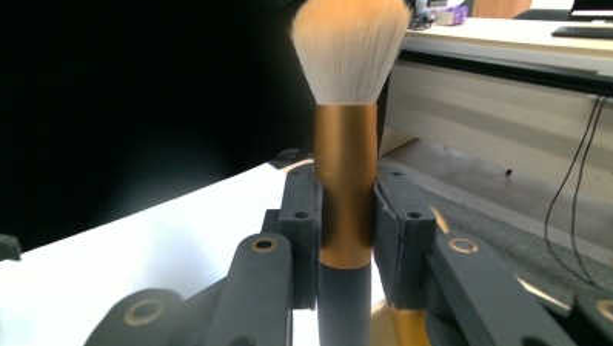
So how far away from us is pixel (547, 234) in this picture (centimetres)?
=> About 132.0 centimetres.
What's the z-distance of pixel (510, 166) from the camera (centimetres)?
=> About 131.5 centimetres.
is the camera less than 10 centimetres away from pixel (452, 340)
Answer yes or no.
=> Yes.
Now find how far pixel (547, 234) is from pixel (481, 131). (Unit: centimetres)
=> About 49.2 centimetres.
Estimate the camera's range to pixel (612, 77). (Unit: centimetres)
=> About 70.9 centimetres.
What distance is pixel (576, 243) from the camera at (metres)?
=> About 1.260 metres.
